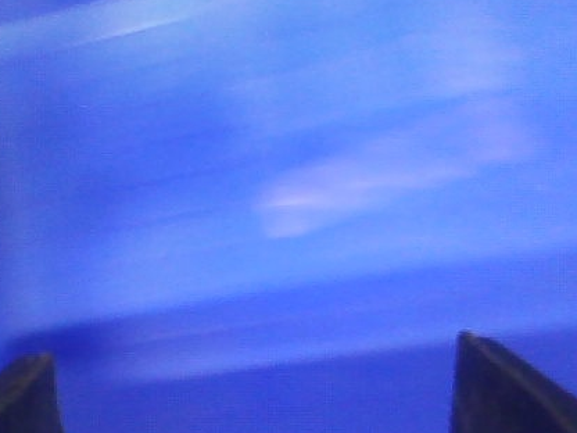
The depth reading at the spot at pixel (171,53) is 35.6 cm.
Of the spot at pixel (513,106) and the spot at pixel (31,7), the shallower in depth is the spot at pixel (513,106).
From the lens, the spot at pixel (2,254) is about 35.5 cm away.
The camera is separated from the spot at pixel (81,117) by 36.3 cm.
